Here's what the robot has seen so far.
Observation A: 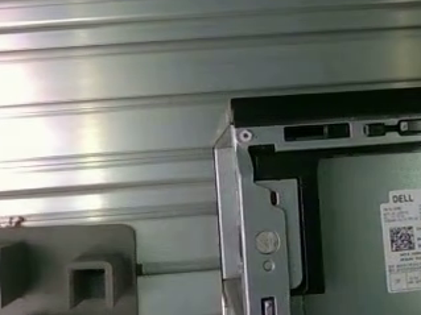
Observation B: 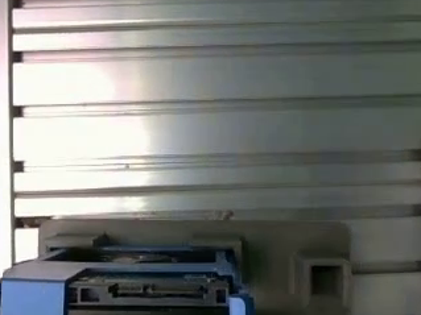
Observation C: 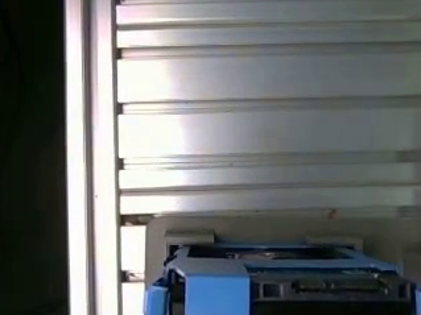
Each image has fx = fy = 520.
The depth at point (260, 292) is 21.5 centimeters.
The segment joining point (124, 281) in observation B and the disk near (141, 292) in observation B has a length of 1.1 centimeters.
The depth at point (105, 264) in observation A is 32.6 centimeters.
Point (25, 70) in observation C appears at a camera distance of 120.8 centimeters.
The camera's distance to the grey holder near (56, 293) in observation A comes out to 36.2 centimeters.
